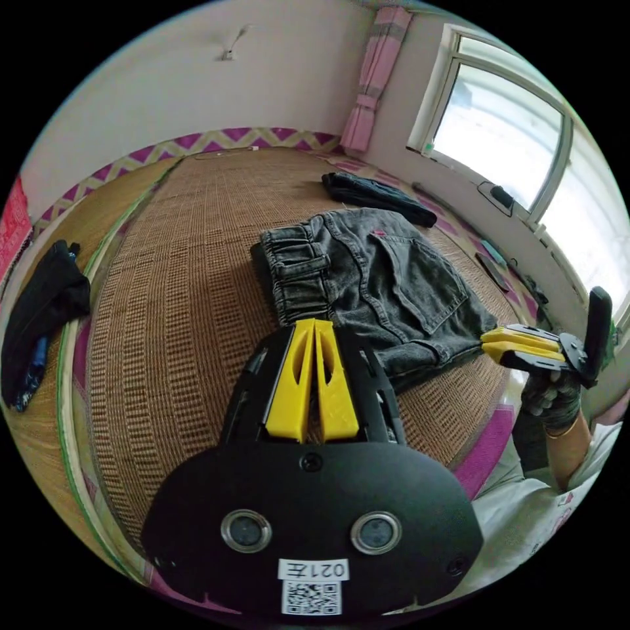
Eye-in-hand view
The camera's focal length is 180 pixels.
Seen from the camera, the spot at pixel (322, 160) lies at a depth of 1061 mm.
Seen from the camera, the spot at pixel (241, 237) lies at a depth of 336 mm.
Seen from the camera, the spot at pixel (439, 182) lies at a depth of 1030 mm.
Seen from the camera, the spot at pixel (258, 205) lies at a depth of 430 mm.
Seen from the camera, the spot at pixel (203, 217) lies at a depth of 363 mm.
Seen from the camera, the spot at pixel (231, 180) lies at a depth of 550 mm.
